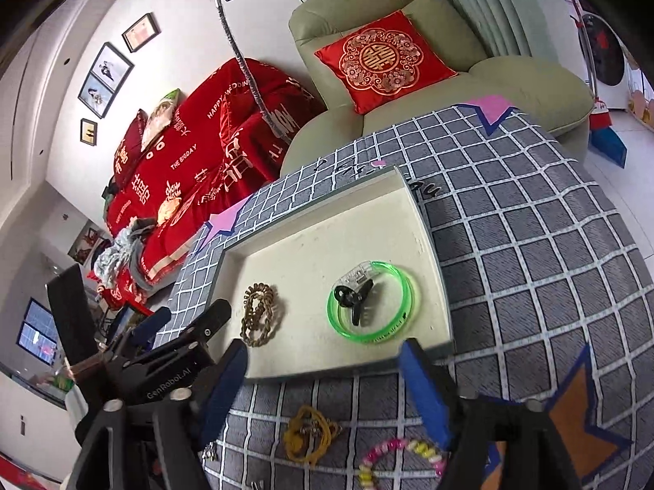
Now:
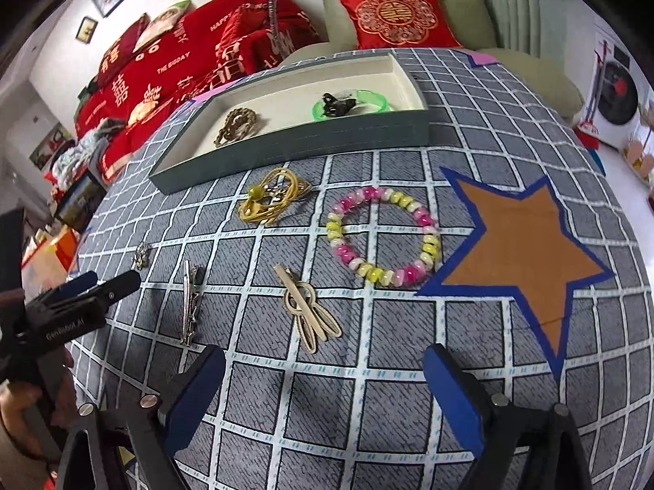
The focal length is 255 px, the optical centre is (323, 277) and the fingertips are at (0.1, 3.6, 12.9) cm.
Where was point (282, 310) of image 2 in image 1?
out of view
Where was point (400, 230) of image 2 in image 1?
[420, 475]
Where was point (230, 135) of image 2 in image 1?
[254, 325]
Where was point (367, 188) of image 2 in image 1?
[392, 435]
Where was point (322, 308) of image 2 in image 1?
out of view
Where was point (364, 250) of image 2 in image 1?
out of view
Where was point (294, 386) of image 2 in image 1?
out of view
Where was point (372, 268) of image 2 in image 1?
out of view
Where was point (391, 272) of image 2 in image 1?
out of view
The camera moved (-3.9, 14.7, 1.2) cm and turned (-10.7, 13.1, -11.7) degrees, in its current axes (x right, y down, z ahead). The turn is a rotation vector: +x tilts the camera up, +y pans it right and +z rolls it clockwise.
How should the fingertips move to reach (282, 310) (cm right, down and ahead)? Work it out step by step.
In image 1: out of view, so can't triangulate
Depth ~ 14.7 cm
Right of the camera = (x - centre x) * depth / focal length = (282 - 323) * 14.7 / 255 = -2.4 cm
Down from the camera = (y - centre y) * depth / focal length = (310 - 277) * 14.7 / 255 = 1.9 cm
From the fingertips = (right, down, depth) - fingertips = (-2.4, 1.9, 14.7) - (0.1, 3.6, 12.9) = (-2.5, -1.7, 1.8) cm
Between the fingers? no
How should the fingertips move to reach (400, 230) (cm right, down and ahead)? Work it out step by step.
In image 1: (420, 475)
Lens distortion: too large to triangulate
Depth ~ 14.8 cm
Right of the camera ~ 4.7 cm
Down from the camera ~ -2.9 cm
From the fingertips = (right, down, depth) - fingertips = (4.7, -2.9, 14.8) - (0.1, 3.6, 12.9) = (4.6, -6.5, 1.9) cm
Between the fingers? no
